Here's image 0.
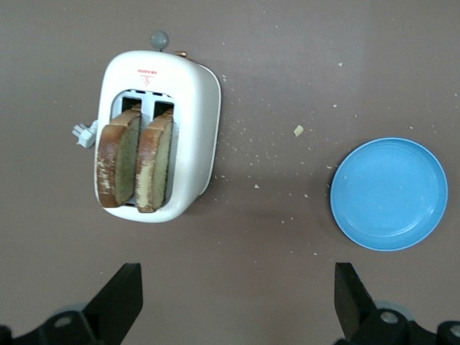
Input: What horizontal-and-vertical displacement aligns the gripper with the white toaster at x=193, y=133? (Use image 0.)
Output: Left 7.4 centimetres, up 5.5 centimetres
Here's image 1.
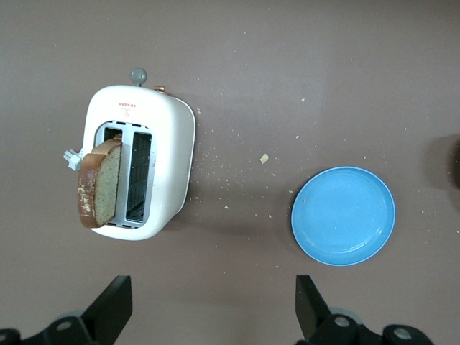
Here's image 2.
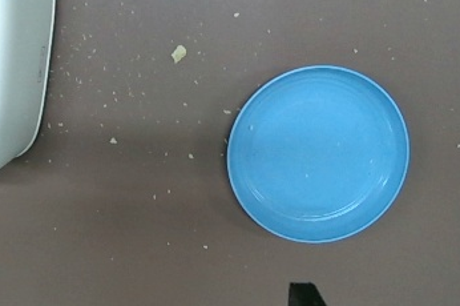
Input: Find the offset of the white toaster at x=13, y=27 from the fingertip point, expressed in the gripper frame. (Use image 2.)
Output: Left 11.9 centimetres, up 9.8 centimetres, forward 26.7 centimetres
